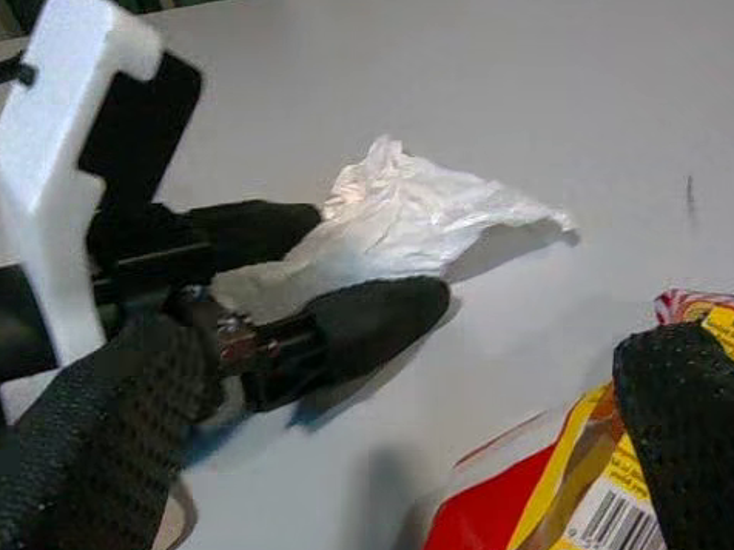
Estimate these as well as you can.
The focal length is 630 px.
[request] The surface at (562, 40) is how far from the camera in centimeters? Round it.
[reply] Around 35 cm.
[request] i need the depth for the surface at (221, 527)
(in centimeters) Round it.
[reply] Around 15 cm.
[request] Estimate the extra distance from the camera to the surface at (170, 311) compared with the surface at (691, 475). (in centimeters) Round it.
[reply] Around 9 cm.
[request] i need the depth for the surface at (659, 216)
(in centimeters) Round it.
[reply] Around 21 cm.
[request] The surface at (8, 547) or the surface at (455, 430), which one's closer?
[reply] The surface at (8, 547).
